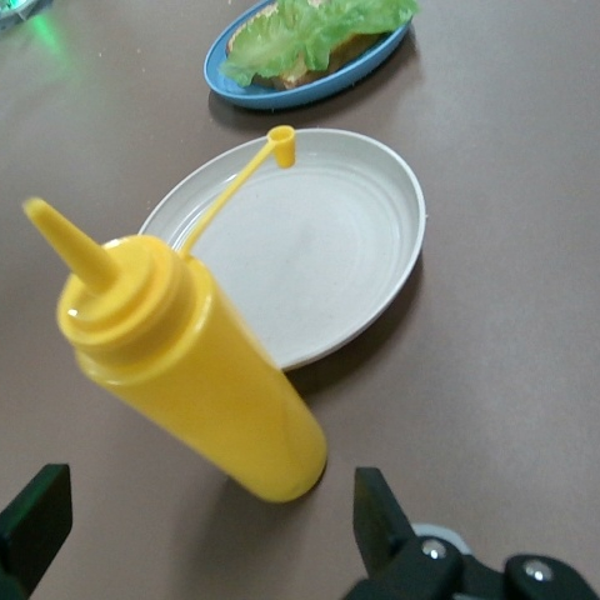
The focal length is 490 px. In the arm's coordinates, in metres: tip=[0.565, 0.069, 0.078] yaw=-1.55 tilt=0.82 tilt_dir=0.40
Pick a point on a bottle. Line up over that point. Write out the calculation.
Bottle: at (190, 364)
Going straight down, the gripper lands at: (290, 524)
Offset right in the image ≈ 0.014 m (as if seen from straight overhead; perspective puts the point's pixel left of the landing spot)
Offset up in the image ≈ 0.016 m
Image right, in the arm's axes = (cos(yaw), sin(yaw)) = (cos(-1.55), sin(-1.55)) = (0.021, -1.000)
Image up, in the arm's axes = (-sin(yaw), cos(yaw)) = (1.000, 0.021)
Move = offset right * image right + offset up * image up = 0.014 * (0.021, -1.000) + 0.016 * (1.000, 0.021) = (0.016, -0.014) m
New position = tip + move = (0.565, 0.069) + (0.016, -0.014) = (0.581, 0.055) m
Length of the move = sqrt(0.016^2 + (-0.014)^2) = 0.021 m
Already lined up (within 0.02 m)? 0.021 >= 0.02, so no
